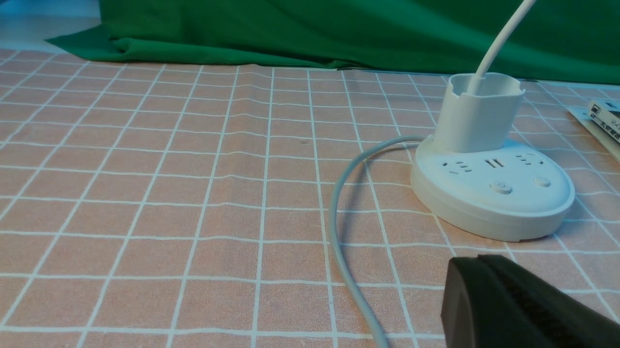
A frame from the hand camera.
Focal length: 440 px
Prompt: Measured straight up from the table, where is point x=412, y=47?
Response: 0.03 metres

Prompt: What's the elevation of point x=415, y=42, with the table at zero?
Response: 0.04 metres

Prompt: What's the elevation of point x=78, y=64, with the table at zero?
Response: 0.00 metres

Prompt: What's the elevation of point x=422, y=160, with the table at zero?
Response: 0.03 metres

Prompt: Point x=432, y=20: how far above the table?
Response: 0.07 metres

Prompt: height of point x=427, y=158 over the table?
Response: 0.03 metres

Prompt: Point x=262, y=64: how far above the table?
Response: 0.00 metres

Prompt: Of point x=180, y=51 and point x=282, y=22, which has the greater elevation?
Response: Point x=282, y=22

